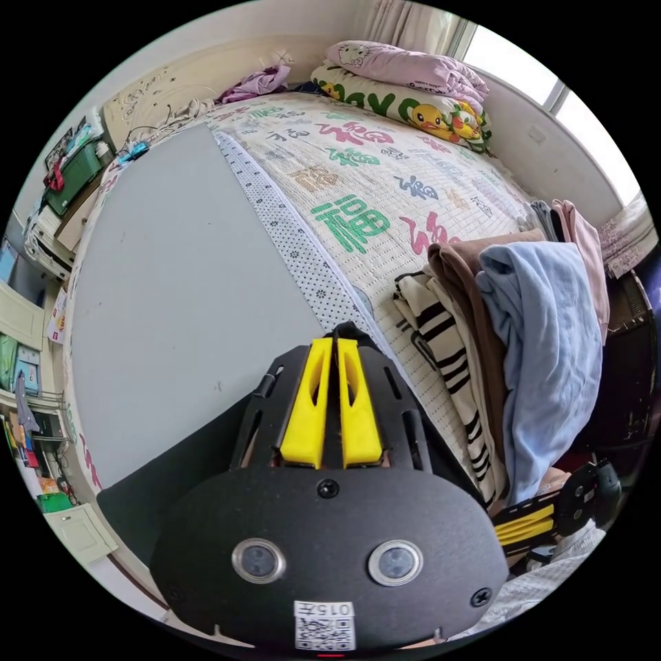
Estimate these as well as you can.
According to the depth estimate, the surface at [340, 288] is 233 mm from the camera.
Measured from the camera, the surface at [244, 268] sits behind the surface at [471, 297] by 41 mm.
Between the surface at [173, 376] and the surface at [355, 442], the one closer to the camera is the surface at [355, 442].
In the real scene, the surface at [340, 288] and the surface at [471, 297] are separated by 158 mm, point to point.
